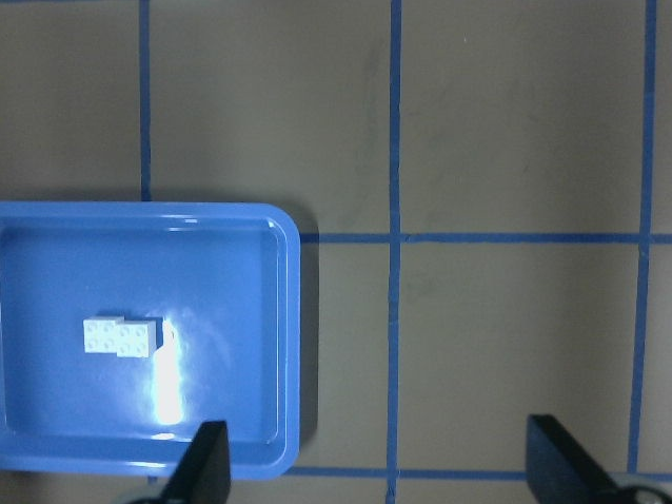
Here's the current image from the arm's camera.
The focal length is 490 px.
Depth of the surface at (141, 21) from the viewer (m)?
0.476
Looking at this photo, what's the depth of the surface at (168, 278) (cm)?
49.2
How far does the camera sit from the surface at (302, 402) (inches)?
19.4
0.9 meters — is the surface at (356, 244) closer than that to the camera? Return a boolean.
true
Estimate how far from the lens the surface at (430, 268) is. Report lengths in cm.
47.8
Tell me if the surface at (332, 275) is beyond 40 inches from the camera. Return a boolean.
false
